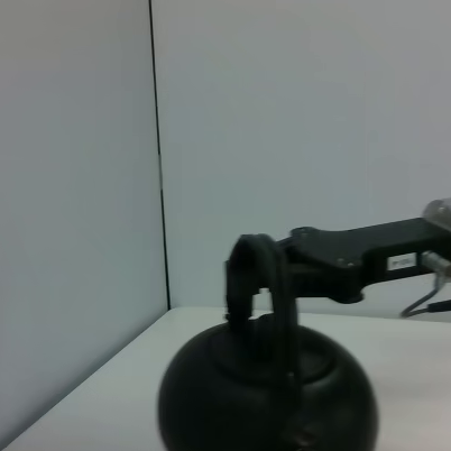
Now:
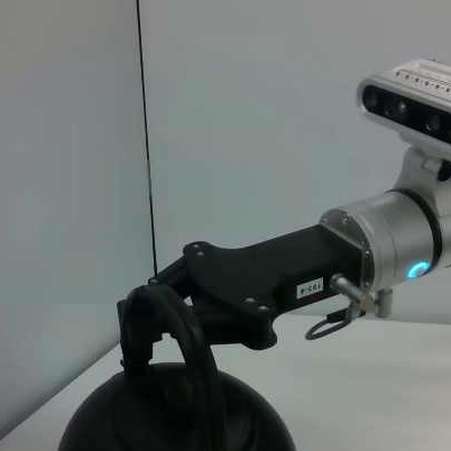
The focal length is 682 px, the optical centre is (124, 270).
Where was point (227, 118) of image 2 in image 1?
[241, 119]
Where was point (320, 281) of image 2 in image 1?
moved
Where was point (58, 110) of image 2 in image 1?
[71, 109]
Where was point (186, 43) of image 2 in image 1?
[201, 42]
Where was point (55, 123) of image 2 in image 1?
[67, 122]
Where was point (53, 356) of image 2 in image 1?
[62, 360]
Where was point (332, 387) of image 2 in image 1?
hidden
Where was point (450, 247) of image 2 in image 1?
out of view
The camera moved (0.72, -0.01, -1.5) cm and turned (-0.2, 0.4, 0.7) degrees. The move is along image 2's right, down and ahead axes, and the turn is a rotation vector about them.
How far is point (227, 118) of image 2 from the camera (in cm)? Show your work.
Match in image 1: (241, 119)
Lens distortion: small
Without the rotation = (241, 119) rotated by (0.2, -0.4, -0.7) degrees = (234, 115)
Disparity in x = 234 - 227 = 7 px, too small to triangulate
Depth by eye: about 81.5 cm
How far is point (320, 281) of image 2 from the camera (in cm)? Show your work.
Match in image 1: it moved, so can't triangulate
Depth by eye: about 37.6 cm
